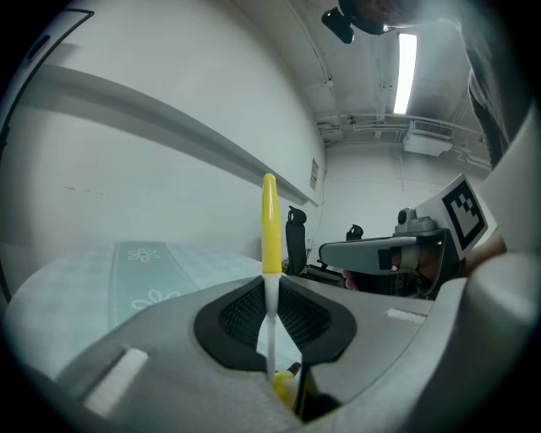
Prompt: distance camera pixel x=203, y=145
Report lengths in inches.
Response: 31.4

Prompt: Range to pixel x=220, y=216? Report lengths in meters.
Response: 1.020

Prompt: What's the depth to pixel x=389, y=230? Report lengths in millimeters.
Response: 2069

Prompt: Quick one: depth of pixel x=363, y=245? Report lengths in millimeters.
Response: 111

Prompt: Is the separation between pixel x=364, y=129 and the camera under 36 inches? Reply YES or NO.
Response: NO

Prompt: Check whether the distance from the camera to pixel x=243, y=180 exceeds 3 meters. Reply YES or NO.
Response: NO

